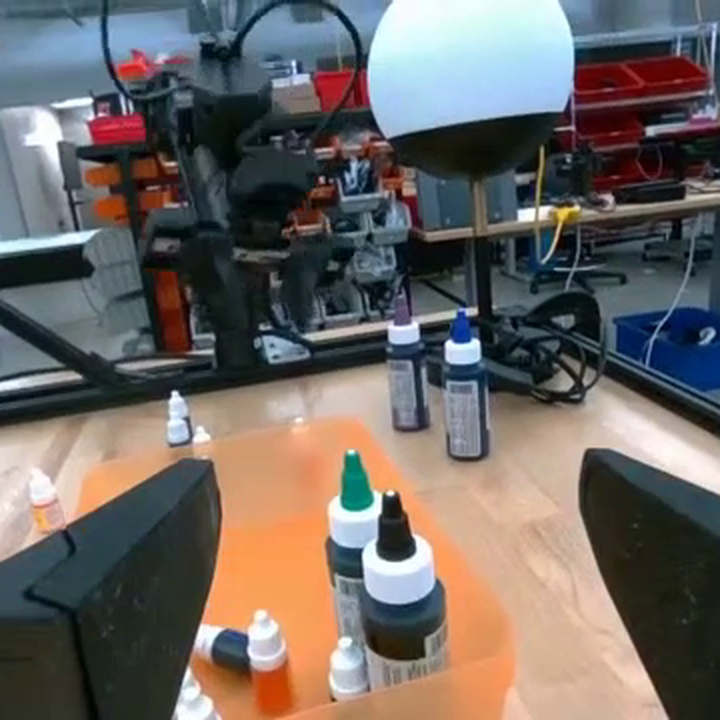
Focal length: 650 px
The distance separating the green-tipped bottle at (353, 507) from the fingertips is 177 mm.
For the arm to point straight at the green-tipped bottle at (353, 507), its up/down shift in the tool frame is 101 mm down.
